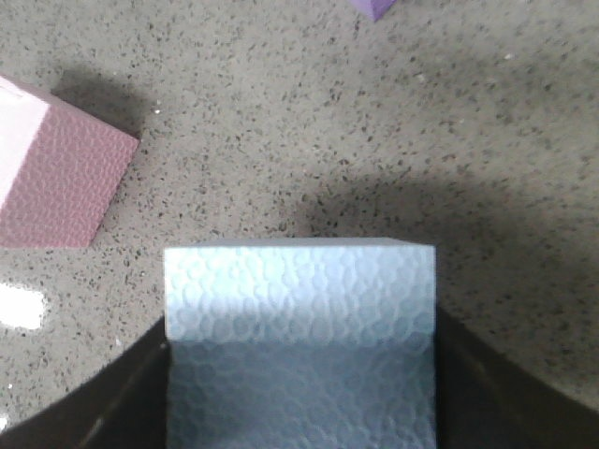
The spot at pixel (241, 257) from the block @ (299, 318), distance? around 18 millimetres
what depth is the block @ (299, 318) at around 99 millimetres
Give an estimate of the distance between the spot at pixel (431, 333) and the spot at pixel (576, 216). around 119 millimetres
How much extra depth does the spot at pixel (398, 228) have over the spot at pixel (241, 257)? around 95 millimetres
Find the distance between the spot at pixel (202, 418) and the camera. around 100 millimetres
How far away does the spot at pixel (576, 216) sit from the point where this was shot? around 182 millimetres
